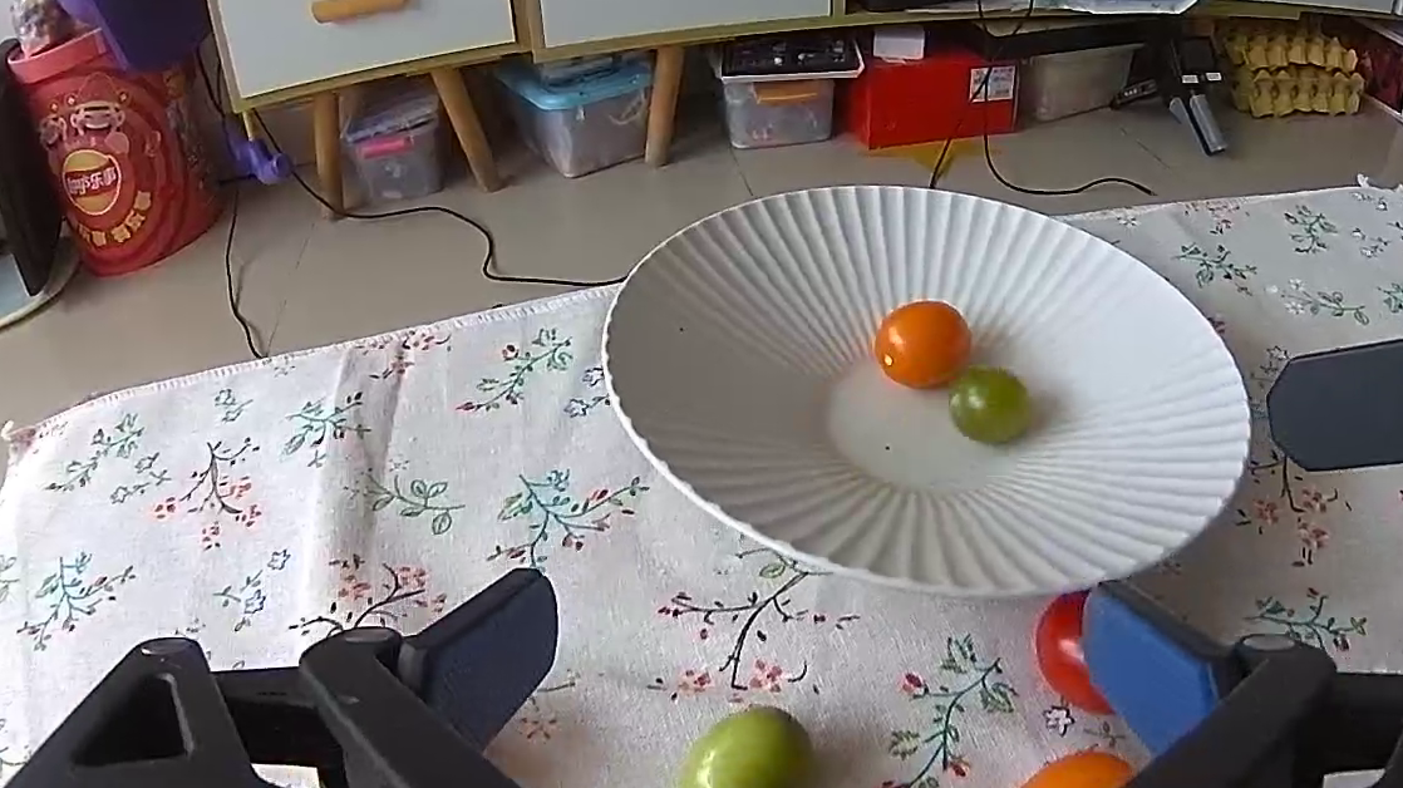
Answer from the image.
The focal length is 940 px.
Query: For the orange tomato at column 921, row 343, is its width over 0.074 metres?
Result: no
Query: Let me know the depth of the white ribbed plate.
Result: 0.307 metres
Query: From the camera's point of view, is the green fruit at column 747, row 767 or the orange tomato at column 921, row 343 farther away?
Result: the orange tomato
